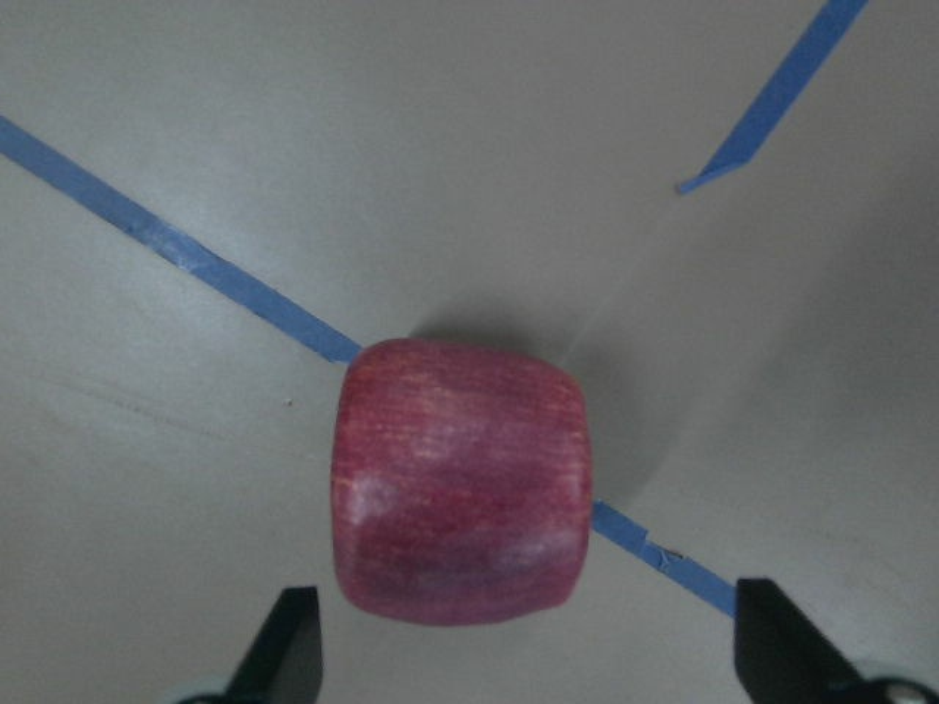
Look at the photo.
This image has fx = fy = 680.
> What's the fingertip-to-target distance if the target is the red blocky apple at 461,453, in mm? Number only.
36
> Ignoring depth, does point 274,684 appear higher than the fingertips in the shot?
no
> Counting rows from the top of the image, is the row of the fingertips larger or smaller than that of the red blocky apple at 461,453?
larger
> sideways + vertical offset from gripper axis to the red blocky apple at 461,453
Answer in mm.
left: 14, then up: 33
